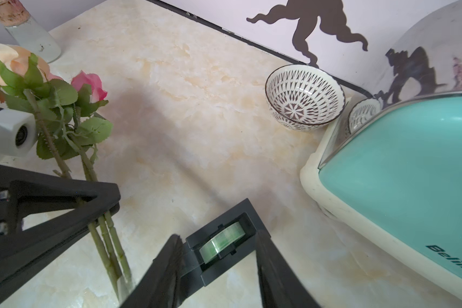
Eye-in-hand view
the bouquets located at 57,104 lateral side relative to the gripper = left
hand lateral shift for the tape located at 223,241 = right 0.5 cm
end effector approach distance the tape located at 223,241 = 5.2 cm
axial distance tip to the bouquets located at 57,104 = 13.3 cm
